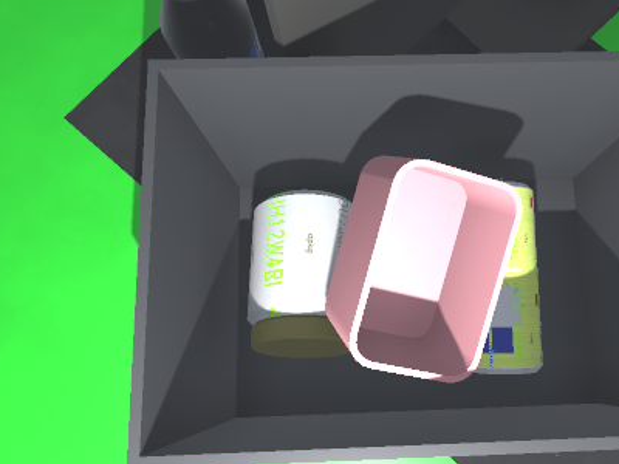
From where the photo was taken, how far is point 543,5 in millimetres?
547

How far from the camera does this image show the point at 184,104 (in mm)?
372

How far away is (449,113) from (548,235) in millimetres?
189

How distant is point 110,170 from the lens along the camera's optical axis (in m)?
0.557

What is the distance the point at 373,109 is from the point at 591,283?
0.246 m

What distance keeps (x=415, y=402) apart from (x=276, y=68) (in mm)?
294

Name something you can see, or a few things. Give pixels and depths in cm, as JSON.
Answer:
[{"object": "bin", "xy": [421, 266], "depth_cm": 38.3}, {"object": "jar", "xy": [296, 274], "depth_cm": 39.7}]

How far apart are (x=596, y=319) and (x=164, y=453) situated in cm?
34.5

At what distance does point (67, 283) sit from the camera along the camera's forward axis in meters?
0.539

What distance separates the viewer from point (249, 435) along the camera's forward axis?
36.0 centimetres

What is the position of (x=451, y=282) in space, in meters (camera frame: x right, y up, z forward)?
(0.088, -0.031, 0.375)

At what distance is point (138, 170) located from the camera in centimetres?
55.5

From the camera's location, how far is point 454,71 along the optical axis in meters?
0.326

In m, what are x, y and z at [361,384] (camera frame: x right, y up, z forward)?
(0.042, -0.122, 0.497)

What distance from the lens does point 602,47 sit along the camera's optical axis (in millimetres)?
544
